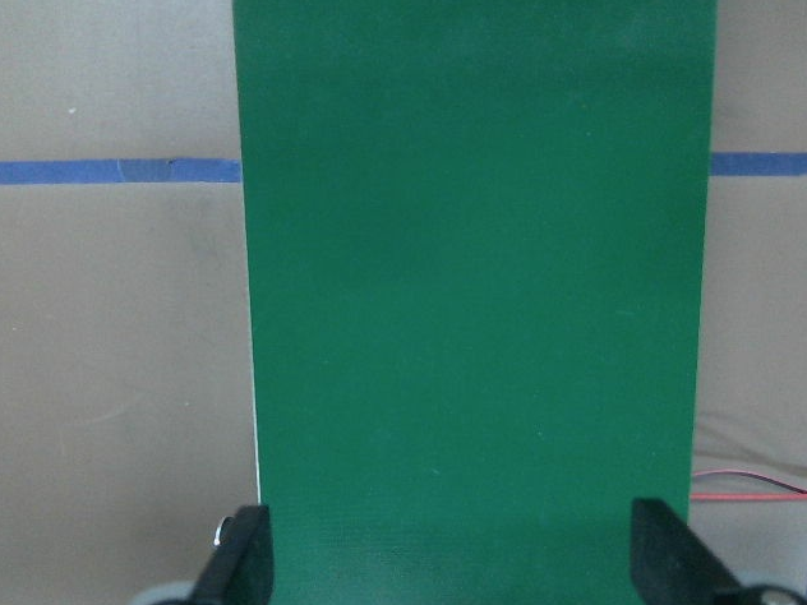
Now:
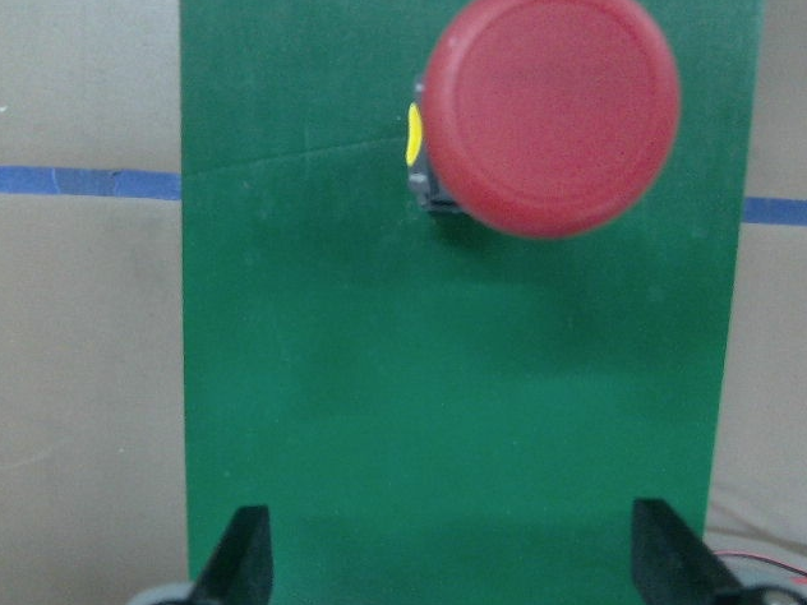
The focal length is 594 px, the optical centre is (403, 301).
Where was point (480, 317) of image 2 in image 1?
[494, 260]
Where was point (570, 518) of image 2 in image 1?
[577, 429]
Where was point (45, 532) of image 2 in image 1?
[123, 479]
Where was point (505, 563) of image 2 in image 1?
[524, 469]
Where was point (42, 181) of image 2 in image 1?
[109, 172]
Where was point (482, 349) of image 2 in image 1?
[496, 287]
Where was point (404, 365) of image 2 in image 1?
[432, 304]
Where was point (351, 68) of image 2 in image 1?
[377, 57]
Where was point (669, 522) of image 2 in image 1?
on the gripper
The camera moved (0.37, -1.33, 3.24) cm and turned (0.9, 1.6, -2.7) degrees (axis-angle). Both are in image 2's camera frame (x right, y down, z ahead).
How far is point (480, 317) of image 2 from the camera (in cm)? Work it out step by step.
In image 1: (494, 260)
Lens distortion: small
Without the rotation = (494, 260) rotated by (-0.9, -1.6, 2.7) degrees = (479, 273)
Parallax in y = 273 - 317 = -44 px
Pixels from centre = 273 - 301 = -28 px
Depth = (focal length * move down - pixels from centre * move ahead) / parallax = (594 * (-1.33) - (-28) * 3.24) / (-44) = (-790.02 - (-90.72)) / (-44) = -699.3 / (-44) = 15.9 cm
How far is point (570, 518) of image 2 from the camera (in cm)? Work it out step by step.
In image 1: (577, 429)
Lens distortion: small
Without the rotation = (577, 429) rotated by (-0.9, -1.6, 2.7) degrees = (553, 445)
Parallax in y = 445 - 518 = -73 px
Pixels from centre = 445 - 301 = 144 px
Depth = (focal length * move down - pixels from centre * move ahead) / parallax = (594 * (-1.33) - 144 * 3.24) / (-73) = (-790.02 - 466.56) / (-73) = -1256.58 / (-73) = 17.2 cm
